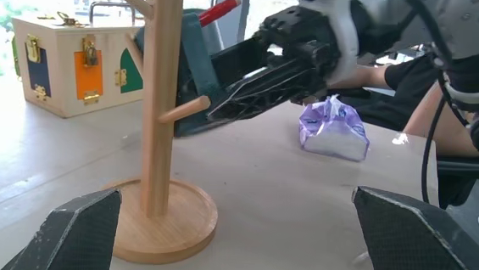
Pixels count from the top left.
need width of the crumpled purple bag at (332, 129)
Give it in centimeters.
10.2
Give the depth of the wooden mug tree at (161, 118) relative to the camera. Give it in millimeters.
246
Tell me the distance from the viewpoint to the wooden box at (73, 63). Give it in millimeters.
477
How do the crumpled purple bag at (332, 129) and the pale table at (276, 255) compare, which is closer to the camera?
pale table
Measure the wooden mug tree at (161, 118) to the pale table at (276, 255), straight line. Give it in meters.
0.152
